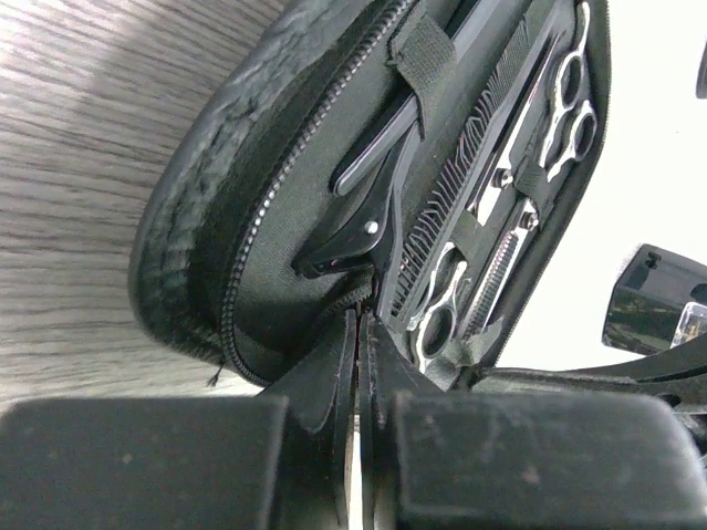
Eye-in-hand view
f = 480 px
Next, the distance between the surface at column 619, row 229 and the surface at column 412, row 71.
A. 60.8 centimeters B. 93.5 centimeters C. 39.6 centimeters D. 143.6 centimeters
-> C.
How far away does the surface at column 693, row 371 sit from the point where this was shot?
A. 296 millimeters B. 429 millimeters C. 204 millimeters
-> C.
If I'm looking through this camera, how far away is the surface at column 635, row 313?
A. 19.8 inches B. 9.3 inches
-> A.
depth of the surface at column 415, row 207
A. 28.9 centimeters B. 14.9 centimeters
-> B.
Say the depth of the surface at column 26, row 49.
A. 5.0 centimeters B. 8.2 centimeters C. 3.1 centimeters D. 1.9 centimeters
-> B.
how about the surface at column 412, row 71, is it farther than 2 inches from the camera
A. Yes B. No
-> A.
